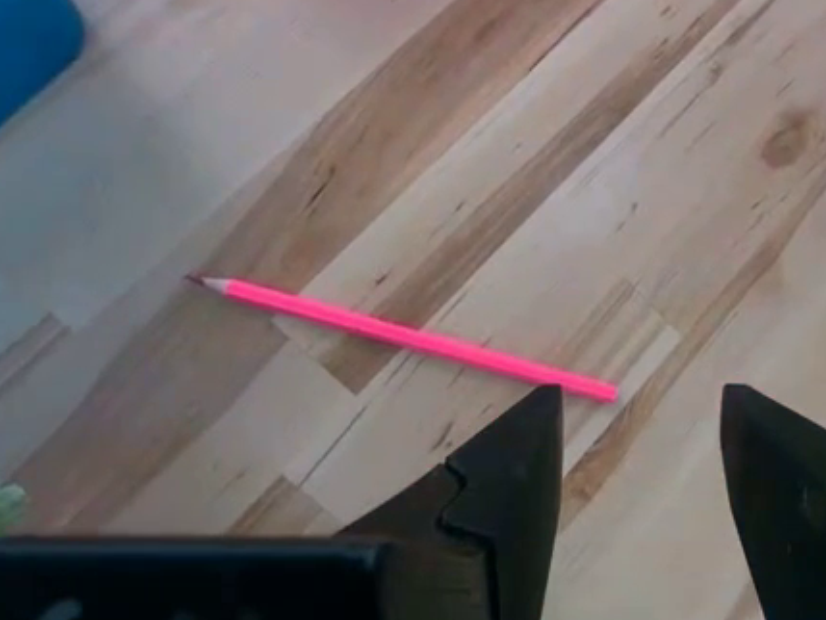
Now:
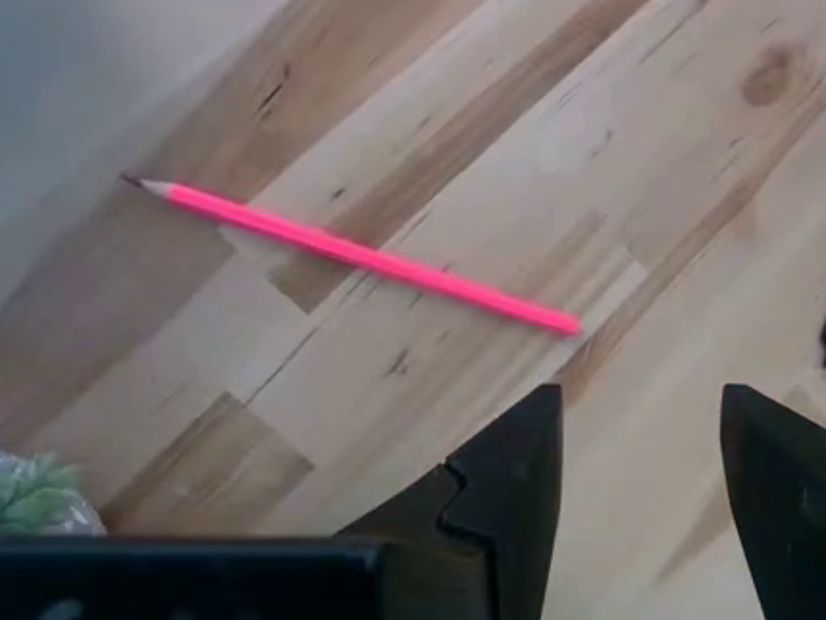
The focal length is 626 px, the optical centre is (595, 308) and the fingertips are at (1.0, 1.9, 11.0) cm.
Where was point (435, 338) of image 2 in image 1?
[477, 412]
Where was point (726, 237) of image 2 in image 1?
[755, 296]
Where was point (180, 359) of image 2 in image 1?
[239, 444]
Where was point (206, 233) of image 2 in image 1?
[261, 324]
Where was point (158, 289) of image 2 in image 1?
[219, 379]
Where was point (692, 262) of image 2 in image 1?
[724, 323]
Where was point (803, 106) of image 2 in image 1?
[822, 165]
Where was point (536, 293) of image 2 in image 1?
[572, 363]
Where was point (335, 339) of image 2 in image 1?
[383, 418]
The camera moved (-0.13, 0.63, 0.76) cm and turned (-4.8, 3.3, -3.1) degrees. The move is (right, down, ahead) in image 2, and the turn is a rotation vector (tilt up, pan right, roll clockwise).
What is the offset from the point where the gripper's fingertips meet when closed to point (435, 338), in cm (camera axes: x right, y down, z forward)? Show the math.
Match in image 1: (477, 412)
Lens distortion: small
With the camera's turn undone = (477, 412) rotated by (4.8, -3.3, 3.1) degrees = (437, 352)
Parallax in y = 352 - 338 = 14 px
Pixels from centre = 352 - 308 = 44 px
Depth = (focal length * move down - pixels from centre * move ahead) / parallax = (626 * 0.63 - 44 * 0.76) / 14 = (394.38 - 33.44) / 14 = 360.94 / 14 = 25.8 cm
Right of the camera = (x - centre x) * depth / focal length = (435 - 595) * 25.8 / 626 = -6.6 cm
Down from the camera = (y - centre y) * depth / focal length = (338 - 308) * 25.8 / 626 = 1.2 cm
From the fingertips = (right, down, depth) - fingertips = (-6.6, 1.2, 25.8) - (1.0, 1.9, 11.0) = (-7.6, -0.7, 14.8) cm
Is that point where the fingertips would close? no
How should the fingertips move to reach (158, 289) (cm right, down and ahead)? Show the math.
Match in image 1: (219, 379)
Lens distortion: small
With the camera's turn undone = (219, 379) rotated by (4.8, -3.3, 3.1) degrees = (168, 306)
Parallax in y = 306 - 289 = 17 px
Pixels from centre = 306 - 308 = -2 px
Depth = (focal length * move down - pixels from centre * move ahead) / parallax = (626 * 0.63 - (-2) * 0.76) / 17 = (394.38 - (-1.52)) / 17 = 395.9 / 17 = 23.3 cm
Right of the camera ~ -16.5 cm
Down from the camera ~ -0.7 cm
From the fingertips = (right, down, depth) - fingertips = (-16.5, -0.7, 23.3) - (1.0, 1.9, 11.0) = (-17.5, -2.6, 12.3) cm
Is that point where the fingertips would close? no
